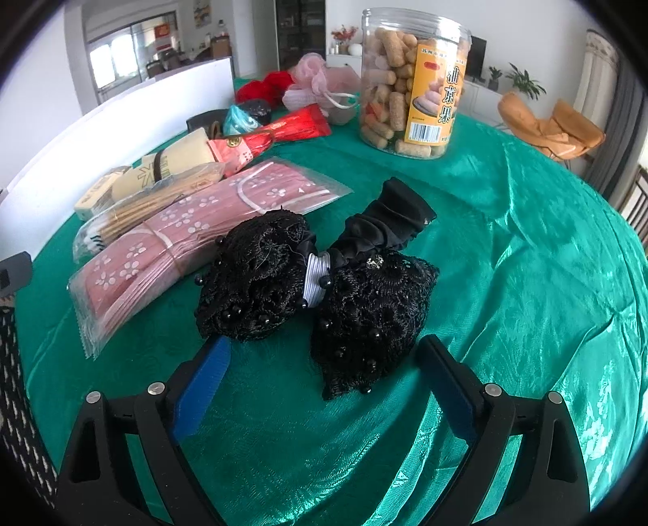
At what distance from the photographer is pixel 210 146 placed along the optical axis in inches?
7.64

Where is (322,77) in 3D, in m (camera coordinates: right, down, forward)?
(0.001, -0.206, 0.211)

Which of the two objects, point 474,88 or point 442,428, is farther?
point 474,88

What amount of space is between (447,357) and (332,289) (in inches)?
2.10

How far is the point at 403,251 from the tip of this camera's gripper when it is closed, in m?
0.069

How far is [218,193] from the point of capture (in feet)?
0.508

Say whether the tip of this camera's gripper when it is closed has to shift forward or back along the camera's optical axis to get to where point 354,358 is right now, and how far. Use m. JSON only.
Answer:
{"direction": "back", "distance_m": 0.034}

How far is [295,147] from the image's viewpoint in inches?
9.11

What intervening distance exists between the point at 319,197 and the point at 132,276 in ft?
0.410

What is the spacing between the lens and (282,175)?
0.176 meters

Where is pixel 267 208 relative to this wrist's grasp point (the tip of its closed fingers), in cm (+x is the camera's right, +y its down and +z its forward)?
(-3.4, -7.3, 2.0)

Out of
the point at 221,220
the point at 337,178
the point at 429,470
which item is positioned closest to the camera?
the point at 429,470

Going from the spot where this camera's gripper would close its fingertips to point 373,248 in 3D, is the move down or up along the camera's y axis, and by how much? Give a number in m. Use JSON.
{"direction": "up", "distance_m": 0.045}

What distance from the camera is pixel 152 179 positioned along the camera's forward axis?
6.87 inches

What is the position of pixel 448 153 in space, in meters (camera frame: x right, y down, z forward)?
(0.142, -0.128, 0.233)

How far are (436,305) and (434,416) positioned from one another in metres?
0.059

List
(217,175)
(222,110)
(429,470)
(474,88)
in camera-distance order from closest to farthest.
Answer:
(429,470)
(217,175)
(222,110)
(474,88)

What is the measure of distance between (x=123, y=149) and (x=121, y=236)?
0.229 m

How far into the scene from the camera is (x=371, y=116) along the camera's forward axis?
0.215m

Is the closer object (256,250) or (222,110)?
(256,250)

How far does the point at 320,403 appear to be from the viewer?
0.316ft

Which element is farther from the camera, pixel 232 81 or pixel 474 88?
pixel 474 88

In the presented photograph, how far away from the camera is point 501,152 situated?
10.14 inches

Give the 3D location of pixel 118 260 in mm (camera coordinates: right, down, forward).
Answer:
(-118, -5, 110)

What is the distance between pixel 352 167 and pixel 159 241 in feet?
0.535

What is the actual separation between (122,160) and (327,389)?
1.214 feet

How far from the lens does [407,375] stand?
0.336ft
